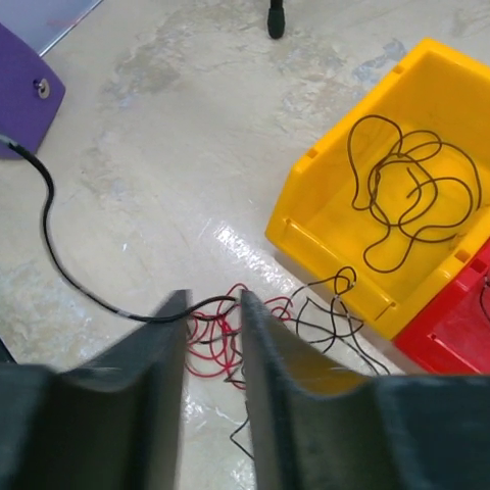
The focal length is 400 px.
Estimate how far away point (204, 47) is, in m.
0.439
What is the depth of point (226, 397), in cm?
30.8
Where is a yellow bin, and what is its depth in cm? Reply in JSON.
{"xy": [480, 111], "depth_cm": 28.3}
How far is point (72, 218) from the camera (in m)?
0.401
